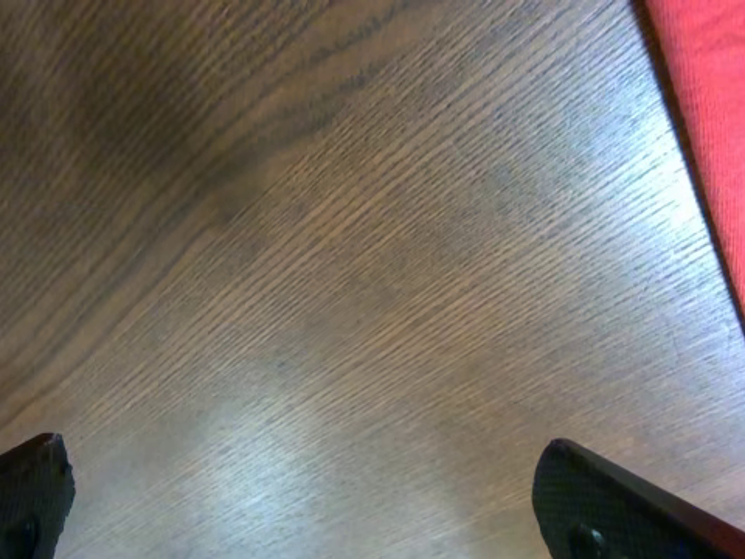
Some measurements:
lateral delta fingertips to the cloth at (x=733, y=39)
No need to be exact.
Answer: 11 cm right
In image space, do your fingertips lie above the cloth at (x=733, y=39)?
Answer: no
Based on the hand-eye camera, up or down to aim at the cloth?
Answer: up
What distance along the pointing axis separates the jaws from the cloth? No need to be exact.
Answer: approximately 7 cm
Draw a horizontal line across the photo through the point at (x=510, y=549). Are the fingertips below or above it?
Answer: above
